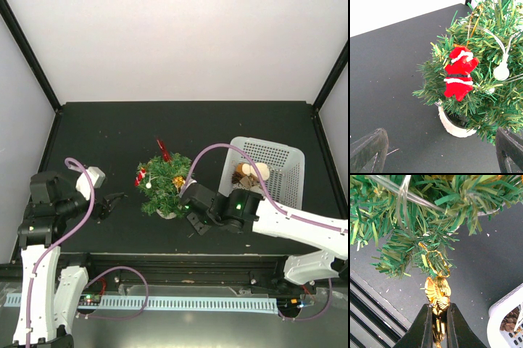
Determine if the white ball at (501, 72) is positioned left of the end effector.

no

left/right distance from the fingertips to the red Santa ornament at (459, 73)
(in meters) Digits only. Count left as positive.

-0.017

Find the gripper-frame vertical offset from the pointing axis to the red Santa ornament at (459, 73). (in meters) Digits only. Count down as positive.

-0.021

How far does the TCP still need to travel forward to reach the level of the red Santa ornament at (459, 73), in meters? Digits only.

0.067

